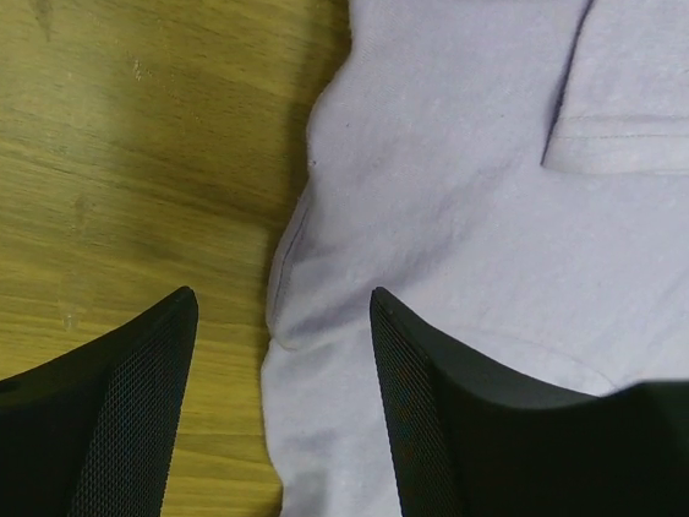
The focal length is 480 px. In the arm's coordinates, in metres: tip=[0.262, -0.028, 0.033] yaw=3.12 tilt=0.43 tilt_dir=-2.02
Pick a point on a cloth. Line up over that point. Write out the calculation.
Cloth: at (554, 271)
Where the gripper would land: (270, 260)
Offset right in the picture ≈ 0.117 m
Offset up in the picture ≈ -0.018 m
Picture right, in the arm's axes = (cos(yaw), sin(yaw)) = (cos(3.12), sin(3.12)) = (-1.000, 0.022)
Picture up, in the arm's axes = (-sin(yaw), cos(yaw)) = (-0.022, -1.000)
Move = offset right × picture right + offset up × picture up = 0.117 × (-1.000, 0.022) + (-0.018) × (-0.022, -1.000) = (-0.117, 0.021) m
Goal = tip + move = (0.262, -0.028) + (-0.117, 0.021) = (0.145, -0.007) m
Length of the move = √((-0.117)² + 0.021²) = 0.119 m
Lined up before moving (within 0.02 m)? 0.119 ≥ 0.02, so no
